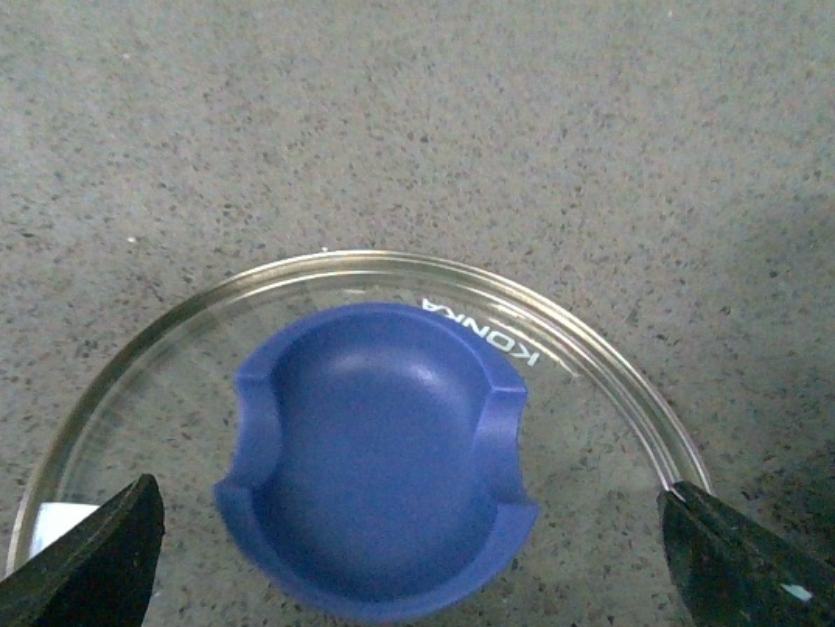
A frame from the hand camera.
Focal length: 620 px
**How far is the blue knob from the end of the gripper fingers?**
1.3 cm.

